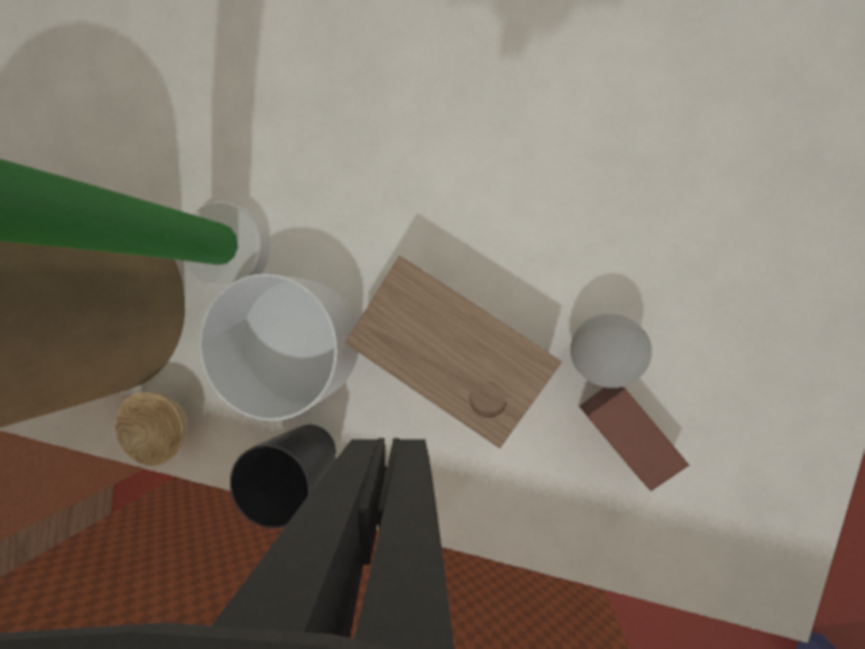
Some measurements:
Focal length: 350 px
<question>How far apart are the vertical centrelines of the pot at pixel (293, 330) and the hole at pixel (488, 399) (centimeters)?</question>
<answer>20.6</answer>
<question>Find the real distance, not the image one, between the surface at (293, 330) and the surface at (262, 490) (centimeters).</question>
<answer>16.1</answer>
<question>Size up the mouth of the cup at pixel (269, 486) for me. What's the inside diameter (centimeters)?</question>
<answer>7.3</answer>
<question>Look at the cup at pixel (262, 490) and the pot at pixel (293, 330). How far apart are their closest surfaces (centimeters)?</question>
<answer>1.7</answer>
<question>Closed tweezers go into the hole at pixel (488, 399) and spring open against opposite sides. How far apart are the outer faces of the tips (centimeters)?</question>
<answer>3.3</answer>
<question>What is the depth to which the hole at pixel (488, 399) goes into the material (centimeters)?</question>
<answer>0.4</answer>
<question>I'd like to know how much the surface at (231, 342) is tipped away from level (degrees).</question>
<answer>89</answer>
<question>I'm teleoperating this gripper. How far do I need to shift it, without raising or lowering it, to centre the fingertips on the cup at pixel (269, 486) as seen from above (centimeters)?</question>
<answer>20.5</answer>
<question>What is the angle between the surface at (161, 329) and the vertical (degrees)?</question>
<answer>3</answer>
